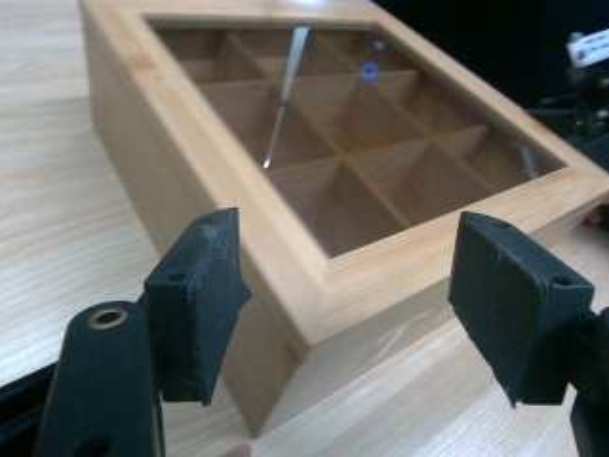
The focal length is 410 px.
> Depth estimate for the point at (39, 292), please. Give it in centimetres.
19 cm
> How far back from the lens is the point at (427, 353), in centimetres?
23 cm
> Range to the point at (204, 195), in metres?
0.15 m
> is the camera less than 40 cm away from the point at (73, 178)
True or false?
true
